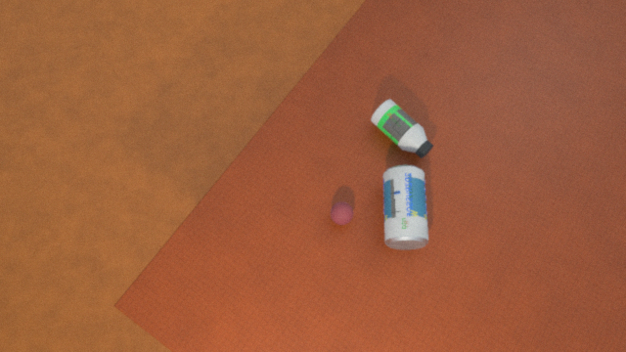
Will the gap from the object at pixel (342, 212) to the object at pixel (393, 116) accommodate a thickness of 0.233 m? no
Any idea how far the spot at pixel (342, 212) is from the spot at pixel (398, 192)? approximately 0.092 m
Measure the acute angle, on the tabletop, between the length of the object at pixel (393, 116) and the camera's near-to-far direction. approximately 44 deg
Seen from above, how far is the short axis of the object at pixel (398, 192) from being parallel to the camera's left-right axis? approximately 1 deg
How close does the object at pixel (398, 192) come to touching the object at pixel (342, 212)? approximately 0.049 m
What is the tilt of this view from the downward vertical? approximately 23 deg
